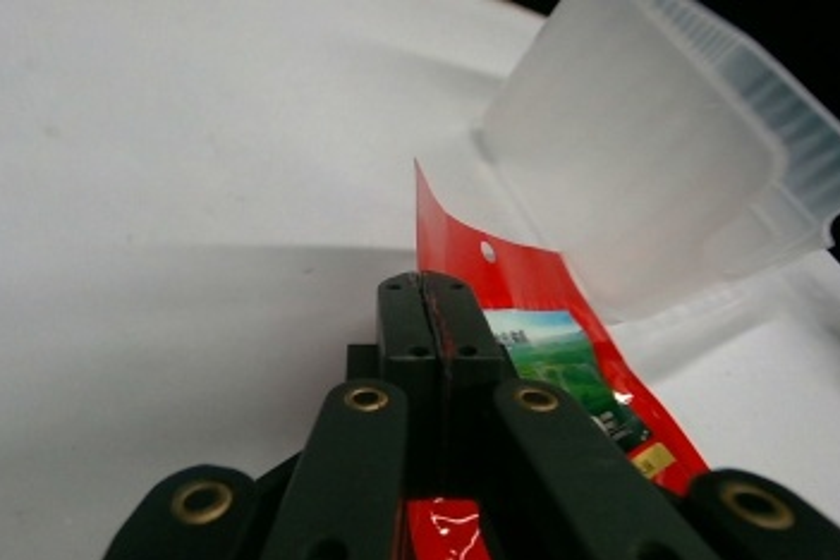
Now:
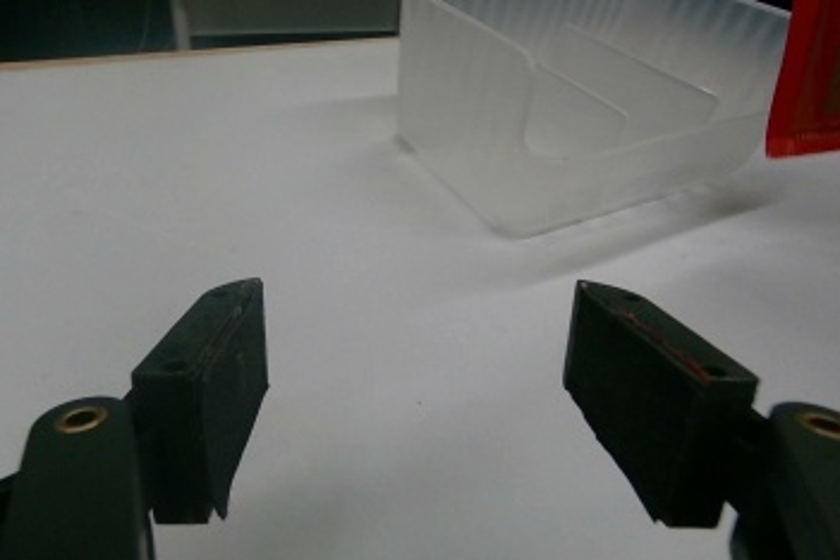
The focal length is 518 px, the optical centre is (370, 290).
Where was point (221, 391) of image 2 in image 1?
on the gripper
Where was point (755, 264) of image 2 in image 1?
[773, 393]
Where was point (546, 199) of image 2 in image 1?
[670, 301]
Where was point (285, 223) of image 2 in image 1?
[373, 240]
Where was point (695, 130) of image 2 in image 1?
[789, 254]
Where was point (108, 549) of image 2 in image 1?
on the gripper
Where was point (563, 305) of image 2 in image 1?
hidden
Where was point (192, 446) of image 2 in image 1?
on the gripper
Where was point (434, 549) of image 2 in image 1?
out of view
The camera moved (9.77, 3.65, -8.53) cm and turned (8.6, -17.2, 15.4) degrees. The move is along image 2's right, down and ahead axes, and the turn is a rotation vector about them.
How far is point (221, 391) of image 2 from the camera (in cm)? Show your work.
In image 1: it moves with the camera, so can't triangulate
Estimated depth ≈ 7.6 cm
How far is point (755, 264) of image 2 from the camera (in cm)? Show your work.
In image 1: (773, 393)
Lens distortion: small
Corrected for the turn = (773, 393) rotated by (-8.6, 17.2, -15.4) degrees = (1169, 346)
Parallax in x = 1169 - 755 = 414 px
Pixels from centre = 1169 - 370 = 799 px
Depth = (focal length × move right - pixels from centre × move ahead) / parallax = (518 × 9.77 - 799 × (-8.53)) / 414 = (5060.86 - (-6815.47)) / 414 = 11876.33 / 414 = 28.7 cm
